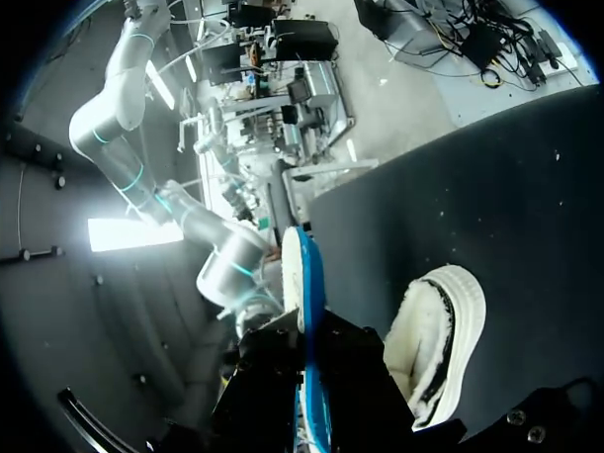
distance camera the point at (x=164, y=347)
2.60 m

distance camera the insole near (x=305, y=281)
0.10 m

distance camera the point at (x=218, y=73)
1.52 m

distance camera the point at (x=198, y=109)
4.47 m

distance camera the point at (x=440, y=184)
0.16 m

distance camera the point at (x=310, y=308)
0.09 m

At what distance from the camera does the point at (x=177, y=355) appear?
2.88 m

